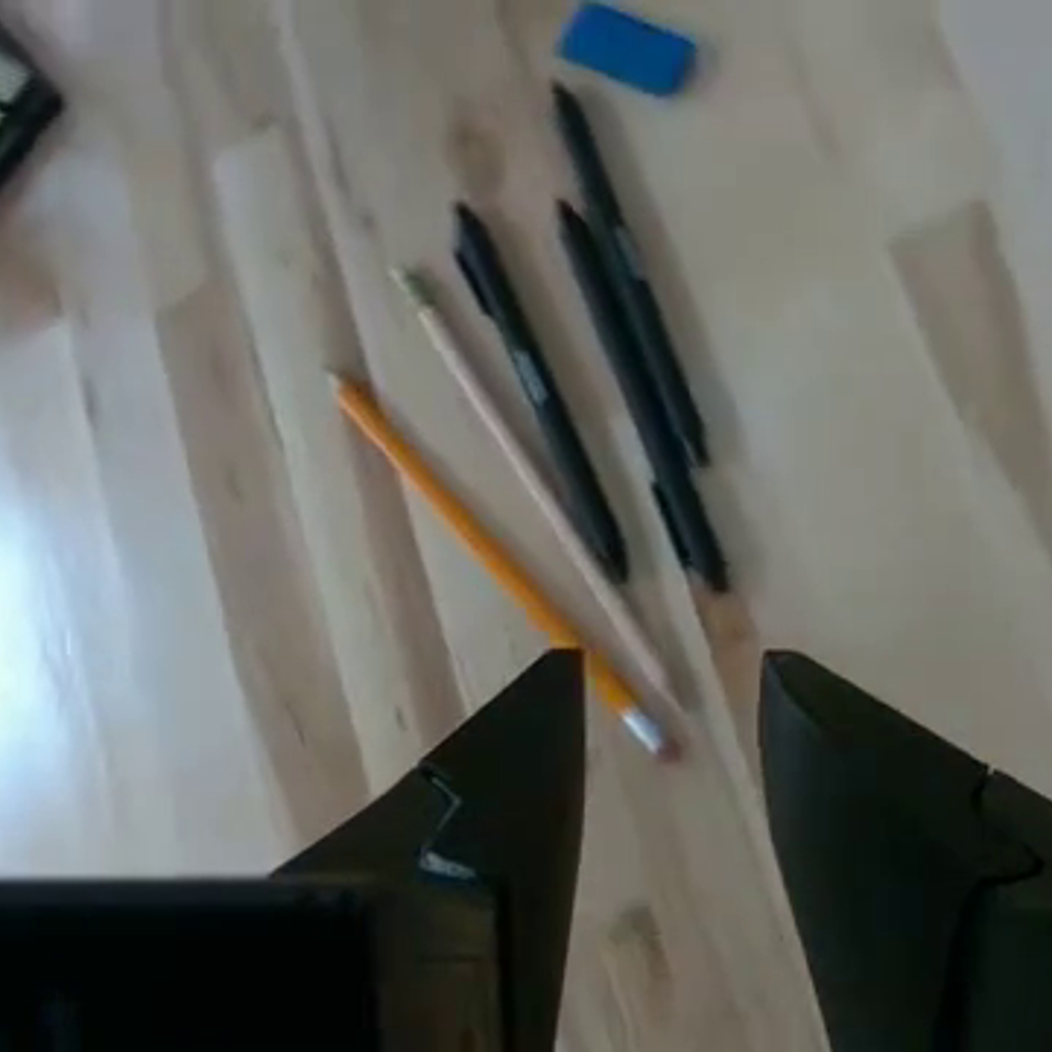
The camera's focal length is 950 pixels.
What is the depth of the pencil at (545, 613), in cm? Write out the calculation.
Physical size ≈ 18.4 cm
Opposite edges: (330, 376), (672, 753)
Apparent size = √((672 - 330)² + (753 - 376)²) = 509 px
Depth = focal length × physical size / apparent size = 950 × 18.4 / 509 = 34.3 cm
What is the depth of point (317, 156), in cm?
36.7
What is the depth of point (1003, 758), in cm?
27.1
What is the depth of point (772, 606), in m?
0.296
